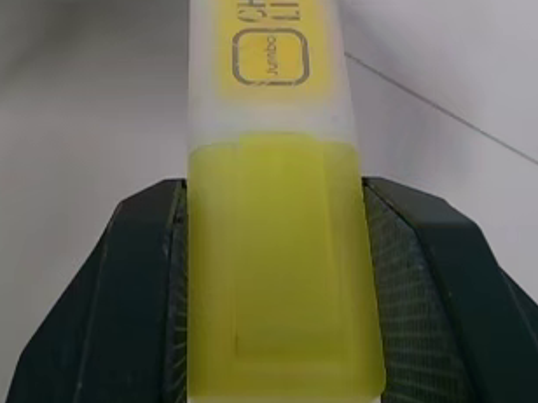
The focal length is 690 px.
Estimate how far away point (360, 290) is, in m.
0.088
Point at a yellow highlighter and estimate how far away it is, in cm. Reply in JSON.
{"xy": [273, 129], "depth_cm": 10.1}
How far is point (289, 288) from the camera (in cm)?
8.7
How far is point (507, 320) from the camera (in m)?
0.064
